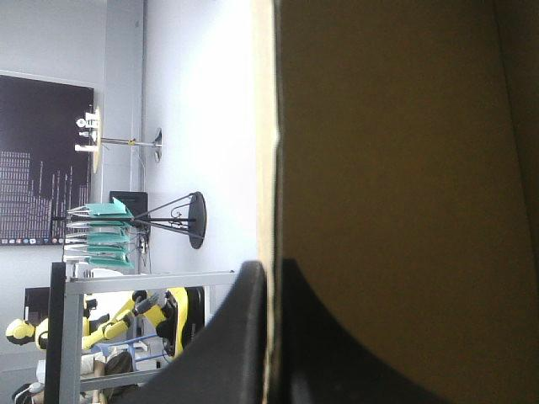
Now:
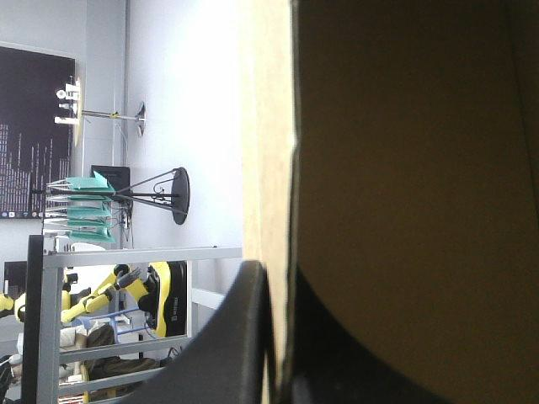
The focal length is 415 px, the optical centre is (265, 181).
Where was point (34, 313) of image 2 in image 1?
[55, 340]
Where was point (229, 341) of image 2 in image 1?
on the gripper
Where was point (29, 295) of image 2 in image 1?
[51, 321]
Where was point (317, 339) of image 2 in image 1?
on the gripper
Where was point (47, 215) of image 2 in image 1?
[67, 242]
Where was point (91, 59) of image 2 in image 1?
[110, 88]
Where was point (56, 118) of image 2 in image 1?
[76, 146]
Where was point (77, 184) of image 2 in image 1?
[97, 210]
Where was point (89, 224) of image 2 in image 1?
[108, 249]
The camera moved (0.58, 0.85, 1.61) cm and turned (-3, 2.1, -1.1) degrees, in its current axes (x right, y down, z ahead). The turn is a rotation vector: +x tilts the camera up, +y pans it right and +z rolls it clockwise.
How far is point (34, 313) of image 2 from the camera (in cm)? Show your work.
Match in image 1: (55, 340)
Lens distortion: small
With the camera's turn undone = (55, 340) rotated by (3, -2.1, 1.1) degrees = (37, 314)
Parallax in x = 37 - 34 = 3 px, too small to triangulate
Estimated depth ~ 166.3 cm
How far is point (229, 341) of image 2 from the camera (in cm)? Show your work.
Match in image 1: it moves with the camera, so can't triangulate
Estimated depth ~ 7.7 cm
